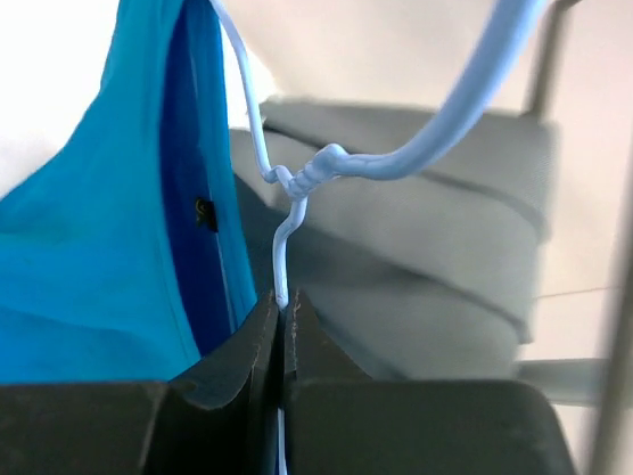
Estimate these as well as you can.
Which is nearer in depth, the spot at pixel 2,189 or the spot at pixel 373,332?
the spot at pixel 373,332
Work out how far the spot at pixel 314,242 is from the camera's viewpoint.
0.25 m
In three-dimensional space, how far apart are the spot at pixel 264,318 and the spot at pixel 292,39?
0.65 m
How far back from the lens is the spot at pixel 292,39?
0.68 m
Which is more close to camera, the spot at pixel 323,468 or the spot at pixel 264,318?
the spot at pixel 323,468
What distance is there between the spot at pixel 2,189 and the spot at pixel 373,332?
0.49 m
distance camera the spot at pixel 433,9
0.53 m
